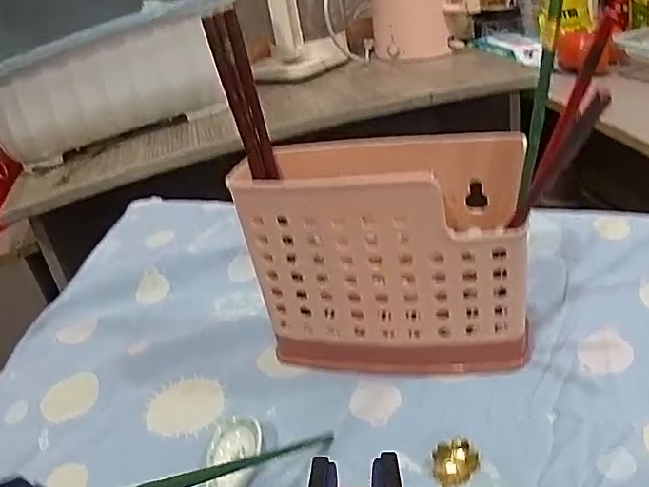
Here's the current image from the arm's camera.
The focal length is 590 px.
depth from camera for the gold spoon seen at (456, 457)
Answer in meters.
0.337 m.
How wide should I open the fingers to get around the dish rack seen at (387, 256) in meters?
0.181 m.
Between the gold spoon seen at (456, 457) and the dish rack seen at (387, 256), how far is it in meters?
0.129 m.
